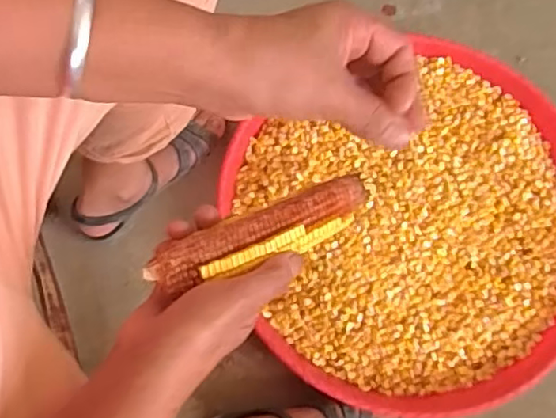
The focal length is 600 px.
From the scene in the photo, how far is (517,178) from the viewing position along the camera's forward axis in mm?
793

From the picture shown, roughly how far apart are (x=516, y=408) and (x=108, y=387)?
605 mm

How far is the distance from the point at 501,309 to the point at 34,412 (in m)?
0.567

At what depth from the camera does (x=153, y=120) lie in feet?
1.919

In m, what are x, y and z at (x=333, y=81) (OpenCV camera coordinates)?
(0.027, -0.065, 0.302)

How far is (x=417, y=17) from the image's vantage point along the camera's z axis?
86.8cm

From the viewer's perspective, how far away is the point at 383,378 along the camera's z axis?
2.458 feet

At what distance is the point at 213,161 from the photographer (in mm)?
799

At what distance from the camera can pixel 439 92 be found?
31.89 inches

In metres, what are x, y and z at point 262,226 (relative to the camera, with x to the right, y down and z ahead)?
(-0.012, 0.011, 0.420)

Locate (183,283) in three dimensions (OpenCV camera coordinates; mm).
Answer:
(-61, 46, 388)

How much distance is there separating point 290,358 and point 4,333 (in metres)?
0.406

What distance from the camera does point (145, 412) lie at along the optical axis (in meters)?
0.338

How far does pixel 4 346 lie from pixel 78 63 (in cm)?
19.1

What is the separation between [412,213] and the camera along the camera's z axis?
30.32 inches

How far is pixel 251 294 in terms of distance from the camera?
375mm

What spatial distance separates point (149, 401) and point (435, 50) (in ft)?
2.072

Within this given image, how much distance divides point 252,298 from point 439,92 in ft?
1.759
